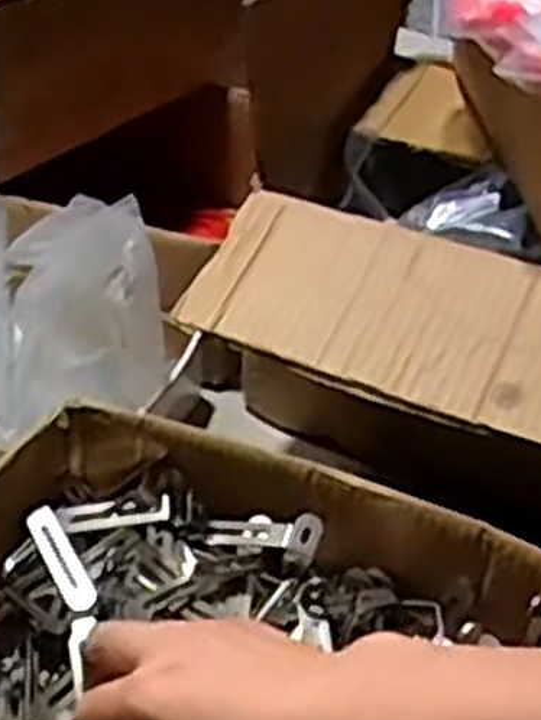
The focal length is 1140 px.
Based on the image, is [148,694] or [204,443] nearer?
[148,694]

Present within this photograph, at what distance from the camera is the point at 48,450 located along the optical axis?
0.666 metres

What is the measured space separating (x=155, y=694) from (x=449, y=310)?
11.58 inches

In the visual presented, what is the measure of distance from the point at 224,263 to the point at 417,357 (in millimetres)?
130

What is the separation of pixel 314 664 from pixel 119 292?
1.055 ft

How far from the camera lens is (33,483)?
65.9 centimetres

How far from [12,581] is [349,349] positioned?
0.757ft

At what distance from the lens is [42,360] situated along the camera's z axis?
0.772 metres

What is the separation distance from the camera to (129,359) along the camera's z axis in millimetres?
754

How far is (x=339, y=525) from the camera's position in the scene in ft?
2.083

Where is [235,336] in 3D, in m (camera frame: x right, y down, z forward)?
(-0.021, -0.014, 0.662)

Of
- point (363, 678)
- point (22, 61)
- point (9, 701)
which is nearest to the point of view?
point (363, 678)

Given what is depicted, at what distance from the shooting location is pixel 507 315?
649 millimetres

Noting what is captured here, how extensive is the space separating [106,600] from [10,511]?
0.253 ft

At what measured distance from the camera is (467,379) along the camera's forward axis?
632 mm

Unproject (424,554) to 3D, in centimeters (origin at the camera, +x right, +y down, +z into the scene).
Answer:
(8.4, 10.6, 62.3)

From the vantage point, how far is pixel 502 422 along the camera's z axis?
2.023 feet

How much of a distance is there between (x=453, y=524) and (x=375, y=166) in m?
0.327

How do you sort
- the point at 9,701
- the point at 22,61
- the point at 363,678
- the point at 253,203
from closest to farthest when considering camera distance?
the point at 363,678, the point at 9,701, the point at 253,203, the point at 22,61

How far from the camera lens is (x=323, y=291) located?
663 millimetres

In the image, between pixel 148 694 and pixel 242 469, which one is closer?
pixel 148 694

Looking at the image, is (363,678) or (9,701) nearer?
(363,678)

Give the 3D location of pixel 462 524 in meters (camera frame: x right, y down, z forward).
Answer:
(0.101, 0.087, 0.604)
